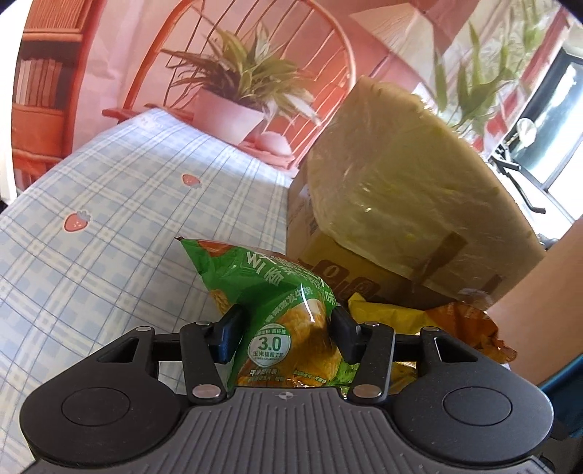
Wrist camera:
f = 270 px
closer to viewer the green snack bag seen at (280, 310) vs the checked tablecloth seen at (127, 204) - The green snack bag
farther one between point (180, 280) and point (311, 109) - Point (311, 109)
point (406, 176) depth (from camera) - 19.3 centimetres
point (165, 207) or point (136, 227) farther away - Point (165, 207)
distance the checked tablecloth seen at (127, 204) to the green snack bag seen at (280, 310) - 21.2 centimetres
